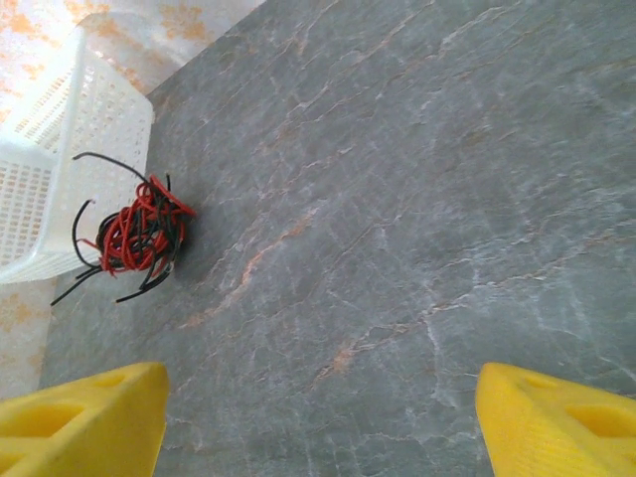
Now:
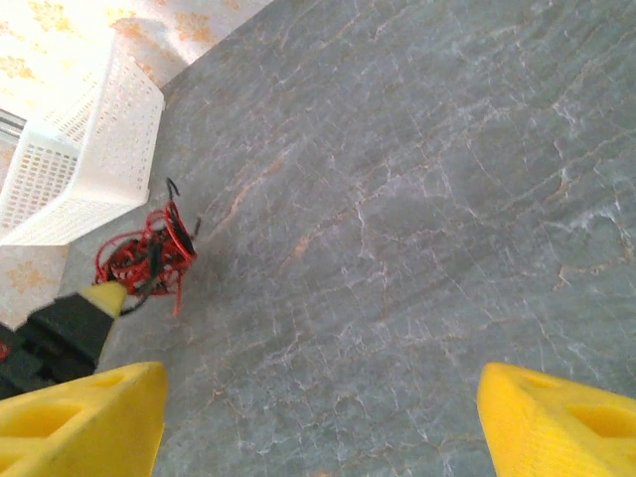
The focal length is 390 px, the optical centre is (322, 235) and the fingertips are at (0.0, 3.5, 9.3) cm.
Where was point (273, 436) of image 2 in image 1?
out of view
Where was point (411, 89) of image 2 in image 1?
[507, 144]
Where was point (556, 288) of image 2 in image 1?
out of view
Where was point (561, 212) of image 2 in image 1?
out of view
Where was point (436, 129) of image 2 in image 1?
[556, 218]
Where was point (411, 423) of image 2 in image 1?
out of view
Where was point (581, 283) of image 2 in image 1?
out of view
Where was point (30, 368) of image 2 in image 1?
out of view
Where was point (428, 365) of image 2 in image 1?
out of view
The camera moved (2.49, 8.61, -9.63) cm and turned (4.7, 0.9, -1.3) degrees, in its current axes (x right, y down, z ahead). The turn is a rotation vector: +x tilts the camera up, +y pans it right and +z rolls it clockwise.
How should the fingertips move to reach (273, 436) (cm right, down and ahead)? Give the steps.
Match in image 1: out of view, so can't triangulate
Depth by eye ≈ 29.1 cm
Right of the camera = (x − centre x) × depth ÷ focal length = (273 − 322) × 29.1 ÷ 390 = -3.7 cm
Down from the camera = (y − centre y) × depth ÷ focal length = (436 − 235) × 29.1 ÷ 390 = 15.0 cm
From the fingertips = (right, down, depth) − fingertips = (-3.7, 15.0, 29.1) − (0.0, 3.5, 9.3) = (-3.7, 11.5, 19.8) cm
Between the fingers? no
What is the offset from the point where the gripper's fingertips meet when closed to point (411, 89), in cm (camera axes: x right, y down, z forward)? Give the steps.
Match in image 1: (507, 144)
Lens distortion: small
Corrected for the turn = (507, 144) rotated by (-4.7, -0.9, 1.3) degrees = (498, 182)
Parallax in y = 182 − 89 = 93 px
Pixels from centre = 182 − 235 = -53 px
Depth = (focal length × move down − pixels from centre × move ahead) ÷ parallax = (390 × 8.61 − (-53) × (-9.63)) ÷ 93 = (3357.9 − 510.39) ÷ 93 = 2847.51 ÷ 93 = 30.6 cm
Right of the camera = (x − centre x) × depth ÷ focal length = (411 − 322) × 30.6 ÷ 390 = 7.0 cm
Down from the camera = (y − centre y) × depth ÷ focal length = (89 − 235) × 30.6 ÷ 390 = -11.5 cm
From the fingertips = (right, down, depth) − fingertips = (7.0, -11.5, 30.6) − (0.0, 3.5, 9.3) = (7.0, -15.0, 21.3) cm
Between the fingers? no
